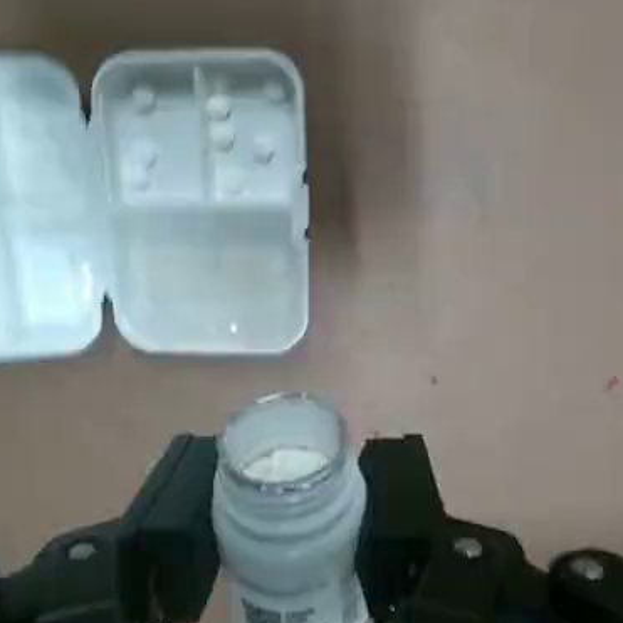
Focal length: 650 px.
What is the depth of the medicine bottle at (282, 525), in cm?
11.5
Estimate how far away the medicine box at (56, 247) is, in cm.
23.9
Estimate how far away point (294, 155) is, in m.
0.228
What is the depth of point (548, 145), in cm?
25.2
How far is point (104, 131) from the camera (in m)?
0.229
